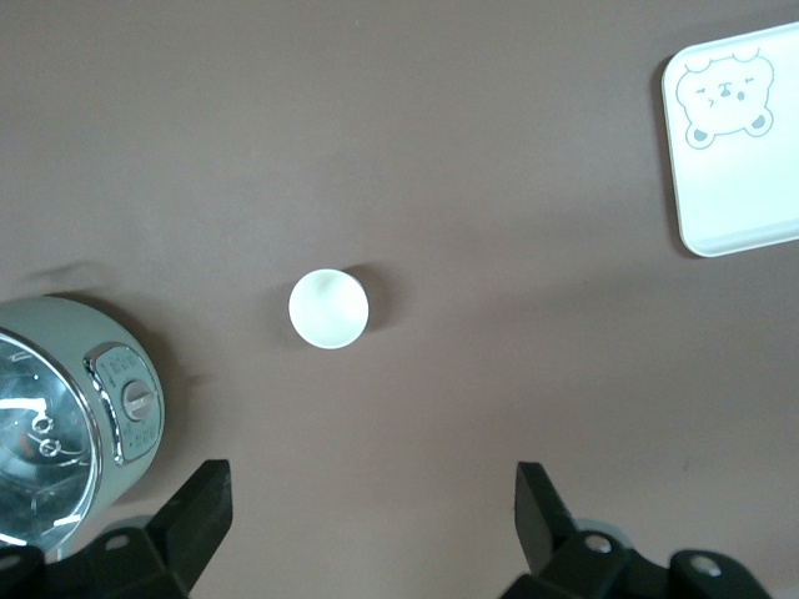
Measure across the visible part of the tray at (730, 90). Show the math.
Physical span ~ 22.5 cm
Edges: (730, 38), (730, 252)
Span in the image = 252 - 38 = 214 px
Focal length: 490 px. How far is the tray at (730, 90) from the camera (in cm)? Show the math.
Depth = focal length * physical span / span in the image = 490 * 22.5 / 214 = 51.5 cm
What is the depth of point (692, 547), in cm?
59.1
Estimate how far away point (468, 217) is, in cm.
53.4
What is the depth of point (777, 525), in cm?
58.7
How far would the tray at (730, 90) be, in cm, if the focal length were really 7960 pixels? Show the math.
Depth = focal length * physical span / span in the image = 7960 * 22.5 / 214 = 836.9 cm
